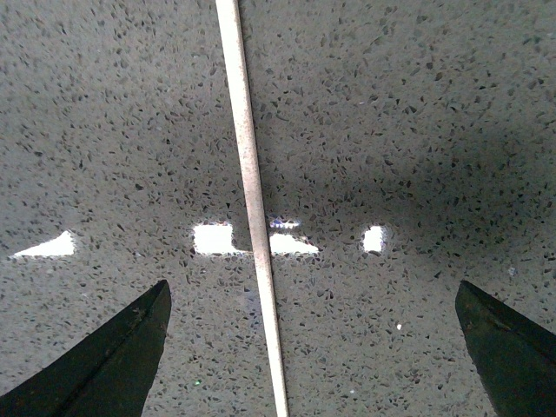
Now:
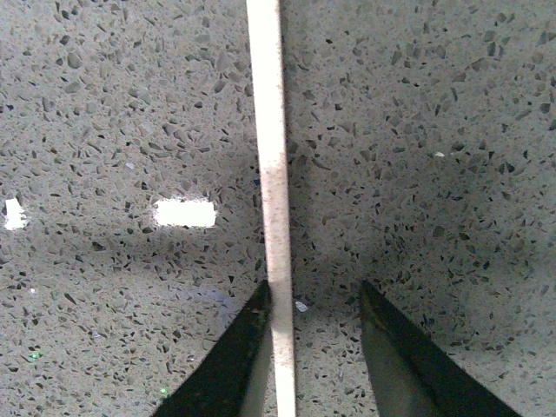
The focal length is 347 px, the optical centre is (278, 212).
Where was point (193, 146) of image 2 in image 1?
[198, 111]
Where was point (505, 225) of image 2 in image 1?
[417, 152]
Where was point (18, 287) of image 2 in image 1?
[87, 222]
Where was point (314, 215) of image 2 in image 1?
[280, 153]
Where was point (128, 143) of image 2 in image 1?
[157, 114]
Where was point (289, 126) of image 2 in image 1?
[259, 93]
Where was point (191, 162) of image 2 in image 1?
[198, 122]
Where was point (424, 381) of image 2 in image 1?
on the gripper
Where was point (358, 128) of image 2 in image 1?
[304, 90]
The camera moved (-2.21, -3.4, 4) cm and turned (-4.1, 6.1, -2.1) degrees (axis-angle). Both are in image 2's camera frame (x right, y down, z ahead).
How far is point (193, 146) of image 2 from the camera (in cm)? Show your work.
Same point in image 1: (198, 111)
Lens distortion: small
Without the rotation = (198, 111) rotated by (4.1, -6.1, 2.1) degrees = (160, 76)
Disparity in y = 76 - 146 = -70 px
Pixels from centre = 76 - 212 = -136 px
Depth = (focal length * move down - pixels from centre * move ahead) / disparity = (347 * (-3.4) - (-136) * 4) / (-70) = (-1179.8 - (-544)) / (-70) = -635.8 / (-70) = 9.1 cm
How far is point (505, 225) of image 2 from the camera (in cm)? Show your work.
Same point in image 1: (417, 152)
Lens distortion: small
Without the rotation = (417, 152) rotated by (4.1, -6.1, 2.1) degrees = (380, 133)
Disparity in x = 380 - 505 = -125 px
Pixels from centre = 380 - 278 = 102 px
Depth = (focal length * move right - pixels from centre * move ahead) / disparity = (347 * (-2.21) - 102 * 4) / (-125) = (-766.87 - 408) / (-125) = -1174.87 / (-125) = 9.4 cm
